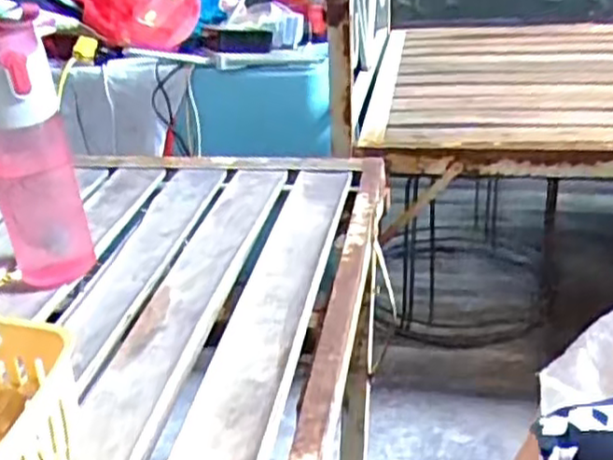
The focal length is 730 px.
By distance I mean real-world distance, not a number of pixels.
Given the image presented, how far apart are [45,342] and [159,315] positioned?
0.457ft

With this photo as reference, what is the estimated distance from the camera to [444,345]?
1207 mm

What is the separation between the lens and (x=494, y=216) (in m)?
1.642

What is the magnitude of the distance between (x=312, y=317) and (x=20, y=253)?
0.262 metres

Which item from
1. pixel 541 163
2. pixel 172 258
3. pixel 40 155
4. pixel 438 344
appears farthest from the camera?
pixel 438 344

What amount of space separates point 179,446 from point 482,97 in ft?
2.823

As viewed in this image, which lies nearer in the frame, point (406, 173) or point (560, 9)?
point (406, 173)

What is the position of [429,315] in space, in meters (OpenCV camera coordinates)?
(0.209, 0.146, 1.260)

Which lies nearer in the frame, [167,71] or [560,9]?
[167,71]

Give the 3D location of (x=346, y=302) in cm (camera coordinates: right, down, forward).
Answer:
(3.3, 6.0, 60.5)

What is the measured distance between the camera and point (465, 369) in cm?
116.8

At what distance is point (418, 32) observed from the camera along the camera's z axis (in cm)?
165.1

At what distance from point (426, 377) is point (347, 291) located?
0.596 meters

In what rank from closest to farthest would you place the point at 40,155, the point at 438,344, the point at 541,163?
the point at 40,155
the point at 541,163
the point at 438,344

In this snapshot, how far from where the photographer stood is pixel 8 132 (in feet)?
1.809

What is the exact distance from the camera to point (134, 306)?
1.955ft

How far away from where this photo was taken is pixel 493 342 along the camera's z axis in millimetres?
1232

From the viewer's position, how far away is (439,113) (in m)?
1.118

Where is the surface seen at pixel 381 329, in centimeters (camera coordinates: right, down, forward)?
(12.3, 16.5, 122.1)

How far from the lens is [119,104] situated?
1.266 metres

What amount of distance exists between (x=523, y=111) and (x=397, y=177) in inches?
10.27

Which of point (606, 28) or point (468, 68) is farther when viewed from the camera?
point (606, 28)

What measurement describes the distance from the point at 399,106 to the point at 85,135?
56.2 cm
